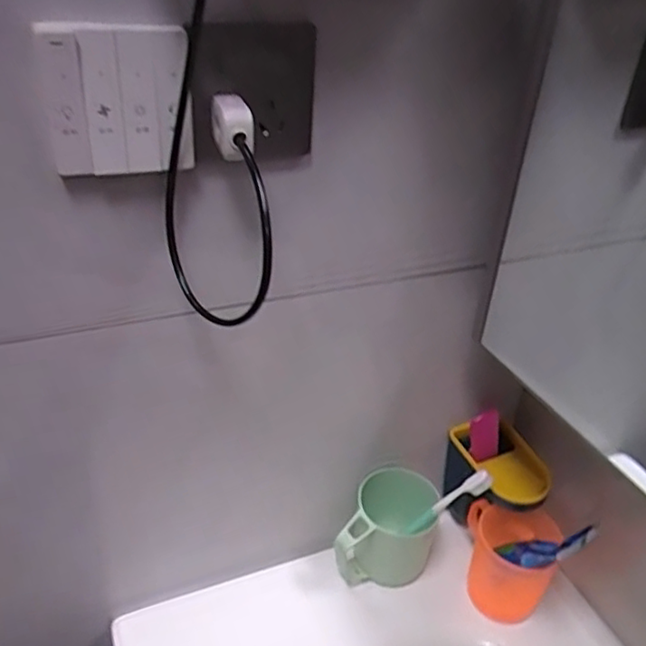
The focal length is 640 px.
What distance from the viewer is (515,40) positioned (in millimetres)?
491

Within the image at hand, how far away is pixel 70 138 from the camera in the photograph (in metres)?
0.369

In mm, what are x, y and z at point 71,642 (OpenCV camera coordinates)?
(-245, 311, 618)

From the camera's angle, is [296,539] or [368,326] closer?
[368,326]

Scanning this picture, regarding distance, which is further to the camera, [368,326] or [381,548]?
[381,548]

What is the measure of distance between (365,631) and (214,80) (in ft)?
1.786

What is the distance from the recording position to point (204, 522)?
639 mm

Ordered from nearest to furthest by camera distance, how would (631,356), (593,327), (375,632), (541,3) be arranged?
(541,3)
(375,632)
(593,327)
(631,356)

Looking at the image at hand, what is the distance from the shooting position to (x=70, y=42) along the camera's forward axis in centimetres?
33.2

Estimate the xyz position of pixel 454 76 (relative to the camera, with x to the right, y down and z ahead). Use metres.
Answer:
(0.103, -0.194, 0.499)

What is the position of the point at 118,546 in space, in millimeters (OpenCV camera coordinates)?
(-193, 211, 601)

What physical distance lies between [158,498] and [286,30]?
0.424m

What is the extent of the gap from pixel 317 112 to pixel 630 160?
0.345 m

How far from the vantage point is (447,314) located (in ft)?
2.011

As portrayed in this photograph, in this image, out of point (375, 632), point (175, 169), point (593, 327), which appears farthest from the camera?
point (593, 327)

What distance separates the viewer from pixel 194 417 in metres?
0.569

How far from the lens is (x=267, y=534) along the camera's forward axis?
68.1 centimetres

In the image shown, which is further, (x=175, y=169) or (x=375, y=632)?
(x=375, y=632)

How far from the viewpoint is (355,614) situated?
66.2 cm

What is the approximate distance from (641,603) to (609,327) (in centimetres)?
29.6

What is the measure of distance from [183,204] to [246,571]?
419 mm

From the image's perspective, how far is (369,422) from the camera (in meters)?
0.675

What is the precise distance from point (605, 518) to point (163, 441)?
0.460 m
